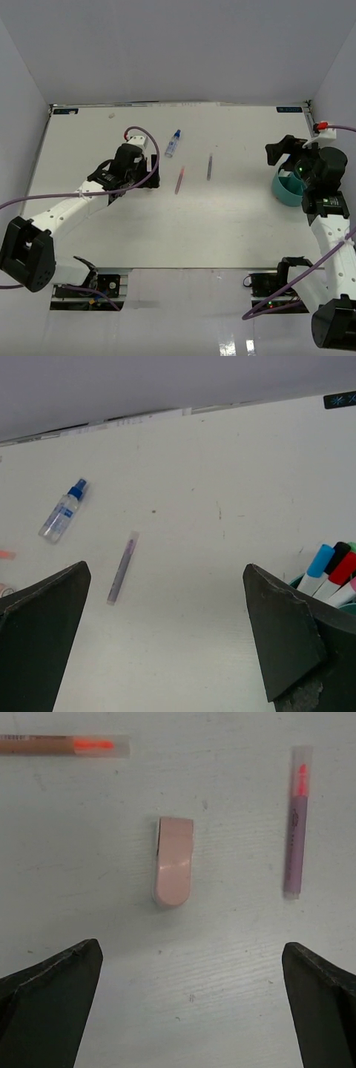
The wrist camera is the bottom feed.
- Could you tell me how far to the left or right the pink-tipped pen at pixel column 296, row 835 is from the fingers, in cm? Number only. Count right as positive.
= +7.9
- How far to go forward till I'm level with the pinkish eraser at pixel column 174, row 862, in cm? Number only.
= 8.3
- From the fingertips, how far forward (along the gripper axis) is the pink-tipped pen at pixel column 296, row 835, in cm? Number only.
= 13.1
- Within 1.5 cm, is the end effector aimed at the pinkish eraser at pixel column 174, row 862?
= no
